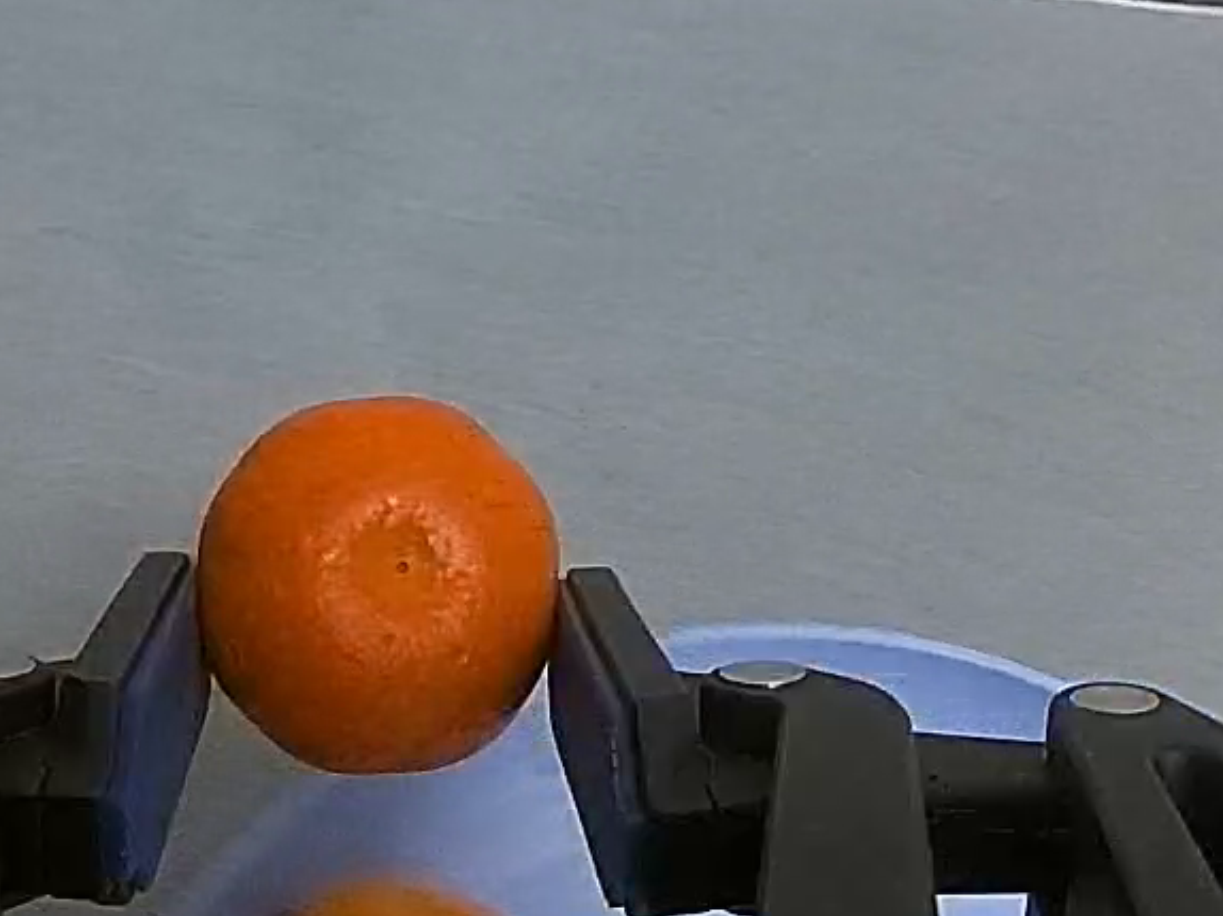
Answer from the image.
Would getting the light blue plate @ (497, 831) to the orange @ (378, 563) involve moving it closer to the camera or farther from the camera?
Closer.
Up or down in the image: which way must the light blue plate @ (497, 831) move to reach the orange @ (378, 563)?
Up.
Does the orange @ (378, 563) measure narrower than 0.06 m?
Yep.
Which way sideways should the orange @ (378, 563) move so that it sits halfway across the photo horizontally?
Right.
